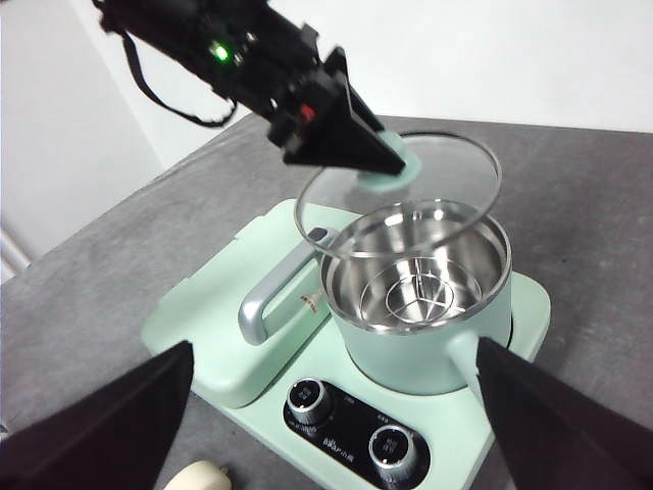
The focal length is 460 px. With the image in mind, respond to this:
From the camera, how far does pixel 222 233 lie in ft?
2.43

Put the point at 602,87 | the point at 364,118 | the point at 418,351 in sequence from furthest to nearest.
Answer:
the point at 602,87 > the point at 364,118 > the point at 418,351

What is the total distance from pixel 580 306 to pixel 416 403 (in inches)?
8.43

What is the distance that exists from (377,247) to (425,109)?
0.53 meters

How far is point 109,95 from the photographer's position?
1.44 m

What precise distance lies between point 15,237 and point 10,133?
0.30 metres

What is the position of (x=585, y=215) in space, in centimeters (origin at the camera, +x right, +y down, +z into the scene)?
(30.3, -3.4, 56.0)

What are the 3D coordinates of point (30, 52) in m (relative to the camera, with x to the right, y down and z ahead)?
(-0.825, -0.518, 1.246)

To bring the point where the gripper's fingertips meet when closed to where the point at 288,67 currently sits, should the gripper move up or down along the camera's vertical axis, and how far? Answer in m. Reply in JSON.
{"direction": "up", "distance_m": 0.144}

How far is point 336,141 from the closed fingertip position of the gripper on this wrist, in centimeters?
22.4

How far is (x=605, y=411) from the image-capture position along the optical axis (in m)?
0.08

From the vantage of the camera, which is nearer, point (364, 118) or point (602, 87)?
point (364, 118)

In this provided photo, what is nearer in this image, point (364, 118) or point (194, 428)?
point (364, 118)

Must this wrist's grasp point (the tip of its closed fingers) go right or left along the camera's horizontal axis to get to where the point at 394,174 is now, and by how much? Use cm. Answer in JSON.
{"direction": "right", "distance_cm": 4.5}

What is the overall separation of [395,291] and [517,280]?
0.13 metres

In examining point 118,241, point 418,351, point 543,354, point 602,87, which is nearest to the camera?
point 418,351

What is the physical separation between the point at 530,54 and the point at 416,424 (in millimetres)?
580

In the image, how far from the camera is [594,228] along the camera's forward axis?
540 millimetres

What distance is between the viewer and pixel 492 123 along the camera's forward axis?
0.79 m

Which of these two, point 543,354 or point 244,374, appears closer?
point 244,374

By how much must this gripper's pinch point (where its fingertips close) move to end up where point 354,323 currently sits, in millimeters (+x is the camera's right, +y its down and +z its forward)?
(14, 30, 221)

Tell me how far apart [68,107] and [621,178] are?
1.42 meters

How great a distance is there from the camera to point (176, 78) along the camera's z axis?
1253mm

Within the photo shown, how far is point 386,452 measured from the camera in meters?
0.33

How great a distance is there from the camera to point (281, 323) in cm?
43.1

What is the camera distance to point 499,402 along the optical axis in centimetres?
10.7

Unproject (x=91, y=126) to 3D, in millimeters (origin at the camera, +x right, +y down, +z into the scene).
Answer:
(-750, -363, 1425)
